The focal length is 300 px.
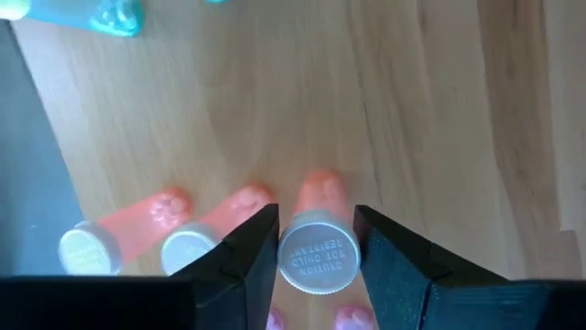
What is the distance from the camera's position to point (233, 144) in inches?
6.34

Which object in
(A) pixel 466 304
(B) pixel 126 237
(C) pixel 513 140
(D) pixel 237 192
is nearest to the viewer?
(A) pixel 466 304

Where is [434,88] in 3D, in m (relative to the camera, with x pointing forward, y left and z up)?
(0.257, -0.122, 0.069)

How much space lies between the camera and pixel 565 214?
0.255 meters

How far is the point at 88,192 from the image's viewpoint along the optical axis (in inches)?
7.85

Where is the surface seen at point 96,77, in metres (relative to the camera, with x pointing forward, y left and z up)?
(0.173, 0.117, 0.053)

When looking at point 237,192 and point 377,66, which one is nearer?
point 237,192

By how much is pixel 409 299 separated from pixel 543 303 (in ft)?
0.113

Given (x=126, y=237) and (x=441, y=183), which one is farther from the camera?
(x=441, y=183)

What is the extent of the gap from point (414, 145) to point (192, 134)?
19.9cm

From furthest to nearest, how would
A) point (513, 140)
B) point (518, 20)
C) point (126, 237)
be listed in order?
point (513, 140), point (518, 20), point (126, 237)

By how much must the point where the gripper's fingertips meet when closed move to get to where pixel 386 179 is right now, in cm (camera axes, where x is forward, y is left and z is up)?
(17.8, -7.9, 0.8)

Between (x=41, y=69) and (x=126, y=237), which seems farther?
(x=41, y=69)

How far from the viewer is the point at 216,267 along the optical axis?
6.2 cm

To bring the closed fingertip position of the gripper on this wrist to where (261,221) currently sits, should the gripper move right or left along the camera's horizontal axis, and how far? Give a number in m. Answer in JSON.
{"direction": "left", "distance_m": 0.020}

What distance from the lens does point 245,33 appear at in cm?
14.3

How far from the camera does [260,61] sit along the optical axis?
0.145 metres

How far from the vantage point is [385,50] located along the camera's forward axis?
0.851 feet

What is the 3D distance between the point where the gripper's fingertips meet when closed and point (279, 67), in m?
0.078

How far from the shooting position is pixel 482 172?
264 millimetres

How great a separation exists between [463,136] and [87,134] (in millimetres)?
290

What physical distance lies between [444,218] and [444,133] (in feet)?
0.270

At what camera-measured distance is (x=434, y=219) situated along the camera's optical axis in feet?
0.936

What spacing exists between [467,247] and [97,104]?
0.326 m

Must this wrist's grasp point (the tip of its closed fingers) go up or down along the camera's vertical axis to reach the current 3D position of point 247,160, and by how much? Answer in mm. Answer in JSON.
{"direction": "up", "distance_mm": 23}

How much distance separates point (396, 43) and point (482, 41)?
0.067m

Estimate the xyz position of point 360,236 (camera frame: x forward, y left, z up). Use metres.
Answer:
(0.097, -0.021, -0.023)
